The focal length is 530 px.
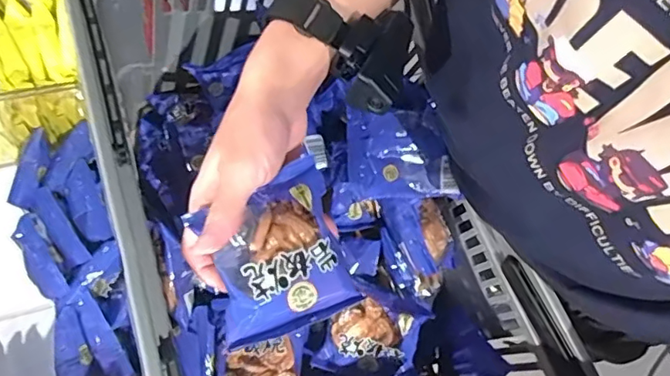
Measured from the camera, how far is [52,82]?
0.52 metres

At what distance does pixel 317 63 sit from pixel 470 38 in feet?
0.36

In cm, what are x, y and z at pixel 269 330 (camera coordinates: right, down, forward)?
(-4.0, 8.6, 32.1)

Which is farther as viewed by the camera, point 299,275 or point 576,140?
point 299,275

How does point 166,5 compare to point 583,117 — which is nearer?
point 583,117

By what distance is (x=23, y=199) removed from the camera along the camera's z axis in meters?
0.53

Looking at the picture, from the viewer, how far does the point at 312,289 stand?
0.32 m

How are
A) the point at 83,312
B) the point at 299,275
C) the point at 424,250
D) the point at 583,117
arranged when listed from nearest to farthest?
the point at 583,117, the point at 299,275, the point at 424,250, the point at 83,312

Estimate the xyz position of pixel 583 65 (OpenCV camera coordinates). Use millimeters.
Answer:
(111, -55, 238)

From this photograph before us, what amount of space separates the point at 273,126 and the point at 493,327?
0.950 feet

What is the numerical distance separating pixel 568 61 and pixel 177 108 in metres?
0.41

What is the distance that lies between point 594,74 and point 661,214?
2.86 inches

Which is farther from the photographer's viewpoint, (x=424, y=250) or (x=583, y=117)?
(x=424, y=250)

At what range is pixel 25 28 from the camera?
0.53m

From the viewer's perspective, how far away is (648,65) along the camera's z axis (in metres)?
0.22

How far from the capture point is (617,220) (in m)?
0.27

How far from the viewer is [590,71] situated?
0.24 m

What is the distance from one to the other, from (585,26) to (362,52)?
0.494ft

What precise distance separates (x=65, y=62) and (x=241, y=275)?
34.2 centimetres

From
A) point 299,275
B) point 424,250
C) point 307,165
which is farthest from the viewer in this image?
point 424,250

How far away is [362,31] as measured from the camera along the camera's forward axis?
0.35 meters

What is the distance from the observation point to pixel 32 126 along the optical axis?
0.57 metres

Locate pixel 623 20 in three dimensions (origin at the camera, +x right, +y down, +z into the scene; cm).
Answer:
(11.4, -6.6, 21.1)
